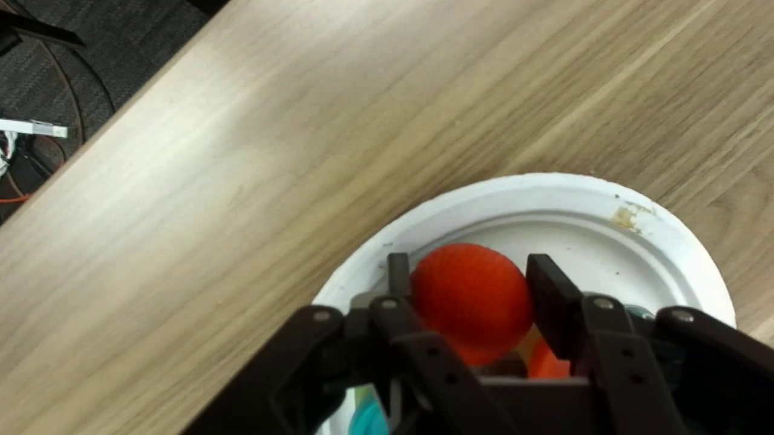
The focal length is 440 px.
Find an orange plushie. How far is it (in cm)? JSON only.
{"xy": [471, 302], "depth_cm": 14.7}
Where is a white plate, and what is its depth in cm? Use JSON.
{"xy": [544, 193], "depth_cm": 17.9}
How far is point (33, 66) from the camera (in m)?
1.117
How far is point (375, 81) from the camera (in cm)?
18.3
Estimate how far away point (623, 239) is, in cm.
19.4
